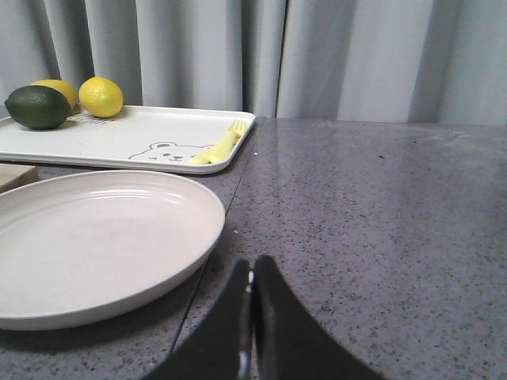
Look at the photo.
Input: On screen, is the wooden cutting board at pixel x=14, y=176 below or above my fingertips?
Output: In the photo, the wooden cutting board at pixel x=14, y=176 is above the fingertips.
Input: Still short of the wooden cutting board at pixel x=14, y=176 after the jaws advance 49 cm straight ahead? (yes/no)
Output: no
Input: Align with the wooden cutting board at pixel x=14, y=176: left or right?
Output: My answer: left.
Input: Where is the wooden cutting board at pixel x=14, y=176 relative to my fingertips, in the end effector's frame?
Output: Go 24.1 cm to the left, 6.3 cm down and 27.0 cm forward.
